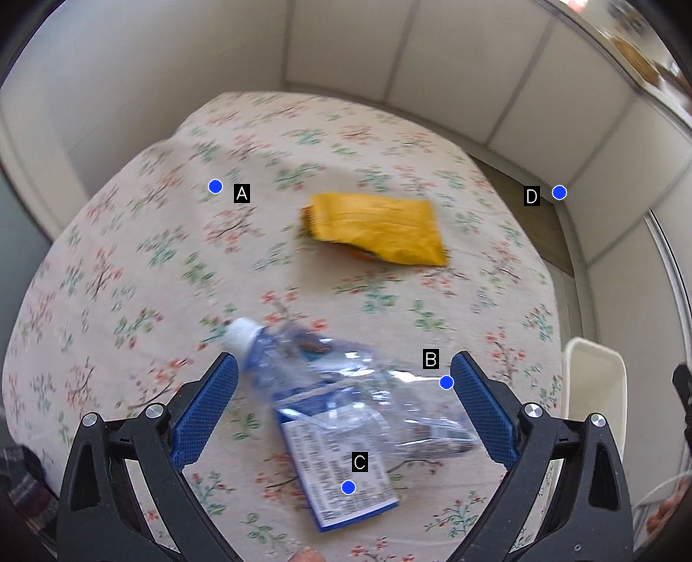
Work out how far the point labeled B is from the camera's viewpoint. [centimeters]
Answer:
19.6
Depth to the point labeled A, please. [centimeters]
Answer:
24.2
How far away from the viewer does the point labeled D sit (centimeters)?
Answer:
78.8
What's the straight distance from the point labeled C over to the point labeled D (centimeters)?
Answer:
120.7
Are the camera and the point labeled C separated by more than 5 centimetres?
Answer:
yes
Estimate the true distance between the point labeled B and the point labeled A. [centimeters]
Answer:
28.8
